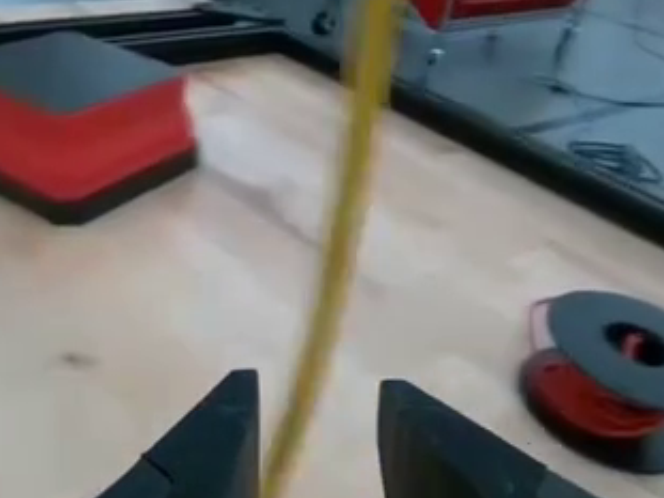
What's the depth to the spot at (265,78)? Close to 54.6 cm.
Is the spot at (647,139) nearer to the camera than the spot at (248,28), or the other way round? The spot at (248,28) is closer to the camera.
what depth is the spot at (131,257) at About 31.2 cm from the camera.
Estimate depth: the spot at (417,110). Estimated at 51.8 cm.
